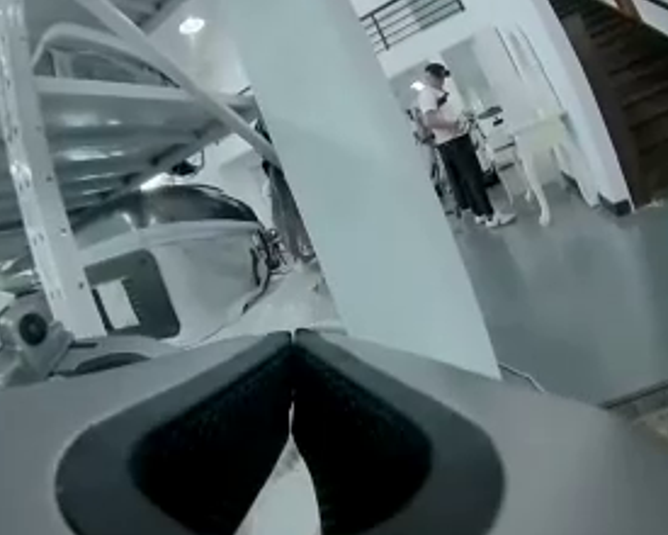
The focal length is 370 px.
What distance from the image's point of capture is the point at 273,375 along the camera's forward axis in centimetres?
10.6

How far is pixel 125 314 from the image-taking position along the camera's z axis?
22.07 inches

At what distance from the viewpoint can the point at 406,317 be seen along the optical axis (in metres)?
0.709

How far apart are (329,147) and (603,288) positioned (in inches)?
63.56

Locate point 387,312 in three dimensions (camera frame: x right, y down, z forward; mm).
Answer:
(100, 86, 716)

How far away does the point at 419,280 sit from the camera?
679mm

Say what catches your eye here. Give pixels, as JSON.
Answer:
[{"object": "staircase", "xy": [659, 96]}]

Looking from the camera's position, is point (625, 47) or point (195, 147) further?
point (625, 47)

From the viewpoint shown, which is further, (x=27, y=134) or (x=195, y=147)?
(x=195, y=147)

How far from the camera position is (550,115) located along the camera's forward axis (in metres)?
2.309

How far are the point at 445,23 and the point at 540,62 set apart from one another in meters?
2.912

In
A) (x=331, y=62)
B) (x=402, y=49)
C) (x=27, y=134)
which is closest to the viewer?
(x=27, y=134)

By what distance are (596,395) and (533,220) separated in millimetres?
2003

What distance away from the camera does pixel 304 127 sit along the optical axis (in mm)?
631

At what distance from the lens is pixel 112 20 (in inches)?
16.07

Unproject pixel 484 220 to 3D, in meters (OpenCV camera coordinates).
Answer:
(1.399, -0.385, 3.323)

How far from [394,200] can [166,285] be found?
0.400 m

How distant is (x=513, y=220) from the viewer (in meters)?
3.000
